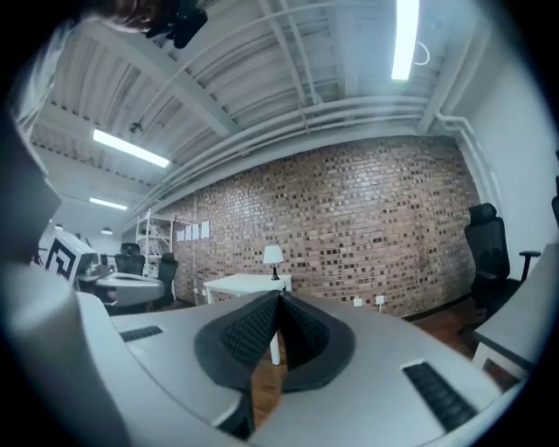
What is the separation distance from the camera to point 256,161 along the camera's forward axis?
6.102ft

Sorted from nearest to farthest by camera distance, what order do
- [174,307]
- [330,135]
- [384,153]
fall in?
[384,153], [330,135], [174,307]

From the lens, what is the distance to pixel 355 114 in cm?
114.1

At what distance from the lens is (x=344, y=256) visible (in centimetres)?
130.9

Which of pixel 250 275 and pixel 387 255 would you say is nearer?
pixel 387 255

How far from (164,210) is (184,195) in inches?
41.73

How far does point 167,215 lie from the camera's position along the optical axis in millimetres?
2740

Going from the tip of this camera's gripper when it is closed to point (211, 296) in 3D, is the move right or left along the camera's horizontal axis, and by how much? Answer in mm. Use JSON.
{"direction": "left", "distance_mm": 705}

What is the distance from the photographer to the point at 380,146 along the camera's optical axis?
1.295m

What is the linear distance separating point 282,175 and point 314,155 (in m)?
0.499

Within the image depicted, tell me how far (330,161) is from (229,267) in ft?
6.567

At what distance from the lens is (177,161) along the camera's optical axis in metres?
2.112

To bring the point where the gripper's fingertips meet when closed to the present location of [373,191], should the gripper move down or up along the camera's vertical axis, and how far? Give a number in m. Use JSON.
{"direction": "up", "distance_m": 0.401}

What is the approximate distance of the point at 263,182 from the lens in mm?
1799

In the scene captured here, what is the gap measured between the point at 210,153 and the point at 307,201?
152.2 centimetres

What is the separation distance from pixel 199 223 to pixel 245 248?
112.6cm

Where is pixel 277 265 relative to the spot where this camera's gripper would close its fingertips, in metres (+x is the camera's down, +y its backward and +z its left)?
(0.476, -1.449, 0.018)

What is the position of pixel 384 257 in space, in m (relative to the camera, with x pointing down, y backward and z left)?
(0.376, -1.149, -1.111)

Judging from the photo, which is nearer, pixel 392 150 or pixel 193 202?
pixel 392 150

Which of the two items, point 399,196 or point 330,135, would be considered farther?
point 330,135

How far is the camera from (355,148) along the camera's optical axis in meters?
1.412

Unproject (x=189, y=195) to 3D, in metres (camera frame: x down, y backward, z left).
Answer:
(-0.559, -2.439, 1.906)

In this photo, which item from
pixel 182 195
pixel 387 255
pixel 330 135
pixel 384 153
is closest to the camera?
pixel 387 255

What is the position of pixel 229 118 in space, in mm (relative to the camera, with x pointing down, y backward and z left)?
(-1397, -1430, 670)

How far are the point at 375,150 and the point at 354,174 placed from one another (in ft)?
1.517

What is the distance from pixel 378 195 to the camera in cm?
125.8

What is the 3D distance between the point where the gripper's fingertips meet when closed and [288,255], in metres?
1.466
